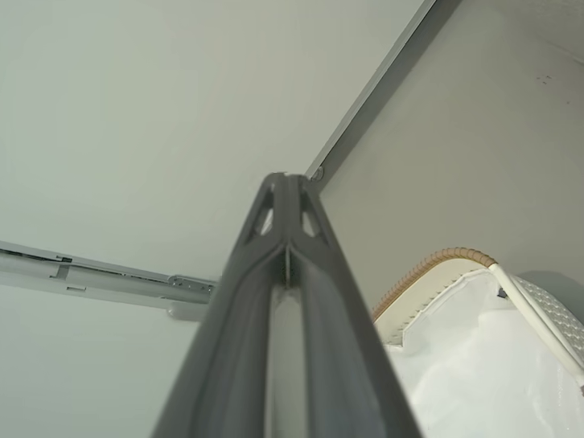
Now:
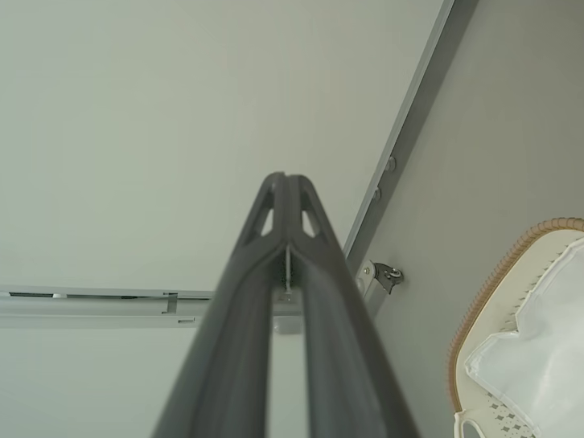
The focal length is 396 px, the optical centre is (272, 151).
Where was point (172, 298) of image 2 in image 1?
[65, 263]
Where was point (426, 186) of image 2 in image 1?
[346, 201]
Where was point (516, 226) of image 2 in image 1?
[418, 252]
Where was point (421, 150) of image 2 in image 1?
[349, 167]
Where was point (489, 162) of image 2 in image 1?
[407, 190]
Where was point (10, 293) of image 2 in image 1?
out of view
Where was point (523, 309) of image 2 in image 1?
[411, 326]
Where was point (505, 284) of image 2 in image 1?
[401, 300]
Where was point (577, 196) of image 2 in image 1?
[476, 234]
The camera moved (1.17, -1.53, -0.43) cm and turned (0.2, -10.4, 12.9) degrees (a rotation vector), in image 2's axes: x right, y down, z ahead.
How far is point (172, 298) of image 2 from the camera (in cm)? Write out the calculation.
In image 1: (65, 263)
Lens distortion: small
With the camera's turn undone = (65, 263) rotated by (-0.2, 10.4, -12.9) degrees = (176, 290)
Disparity in y = 290 - 298 = -8 px, too small to triangulate
Estimated depth ≈ 95.8 cm
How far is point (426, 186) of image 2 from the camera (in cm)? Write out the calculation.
In image 1: (346, 201)
Lens distortion: small
With the camera's turn undone = (346, 201) rotated by (-0.2, 10.4, -12.9) degrees = (434, 178)
Disparity in x = 434 - 426 = 8 px, too small to triangulate
Estimated depth ≈ 80.3 cm
